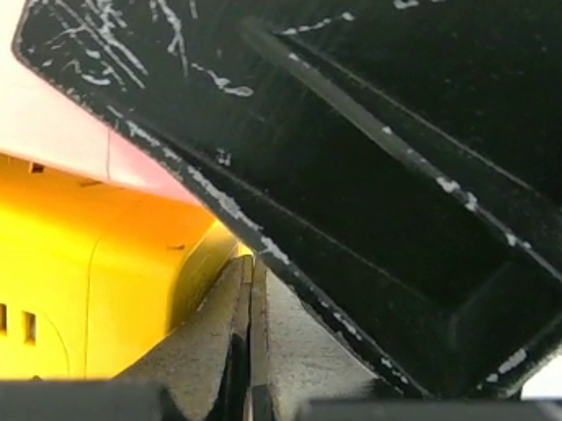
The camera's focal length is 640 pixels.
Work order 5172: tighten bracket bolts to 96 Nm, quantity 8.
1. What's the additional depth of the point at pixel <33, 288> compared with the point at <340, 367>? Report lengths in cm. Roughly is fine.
approx. 3 centimetres
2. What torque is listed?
96 Nm
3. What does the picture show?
A close-up of a scuffed black object with a raised ridge, next to a bright yellow object with small slots and a pale pink surface.
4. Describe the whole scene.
A large black object with worn, scratched edges fills the upper right of the view. On the left is a smooth yellow object with small slots, with a pale pink surface above it. Along the bottom are a grey speckled surface and blurry dark parts, probably the gripper's.
